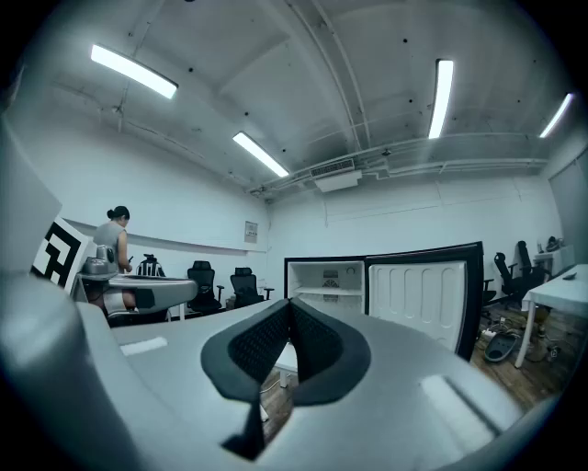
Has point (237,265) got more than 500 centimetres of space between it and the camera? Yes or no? No.
